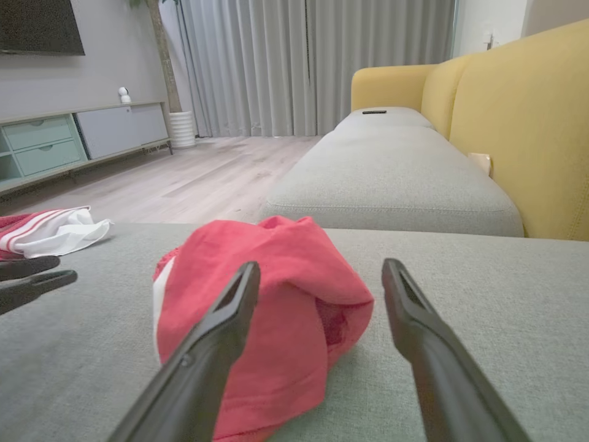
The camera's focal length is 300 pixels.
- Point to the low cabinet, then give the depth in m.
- (46,141), 2.01 m
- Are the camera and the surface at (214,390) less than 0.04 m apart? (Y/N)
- N.
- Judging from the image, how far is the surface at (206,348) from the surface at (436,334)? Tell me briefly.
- About 0.06 m apart.
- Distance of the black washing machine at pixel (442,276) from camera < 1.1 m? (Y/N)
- I don't see any black washing machine in this image.
